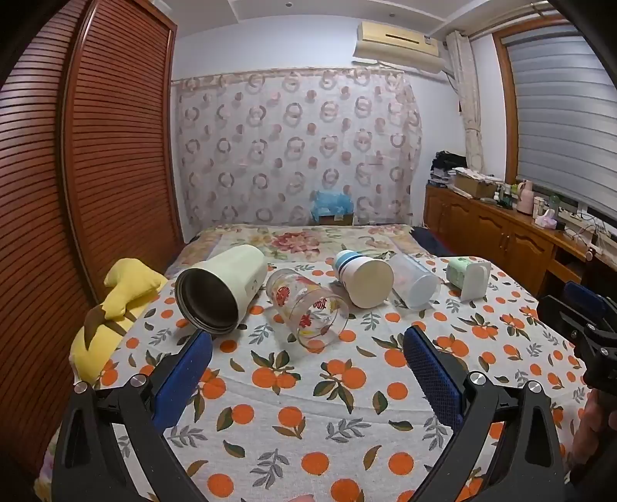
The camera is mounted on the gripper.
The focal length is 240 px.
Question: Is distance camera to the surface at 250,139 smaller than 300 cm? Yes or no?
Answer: yes

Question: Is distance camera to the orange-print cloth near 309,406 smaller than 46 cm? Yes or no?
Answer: yes

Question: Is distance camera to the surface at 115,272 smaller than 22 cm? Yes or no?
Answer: no

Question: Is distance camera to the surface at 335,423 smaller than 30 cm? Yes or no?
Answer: yes

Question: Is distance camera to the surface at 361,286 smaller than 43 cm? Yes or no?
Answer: yes

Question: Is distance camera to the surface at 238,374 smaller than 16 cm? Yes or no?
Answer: no

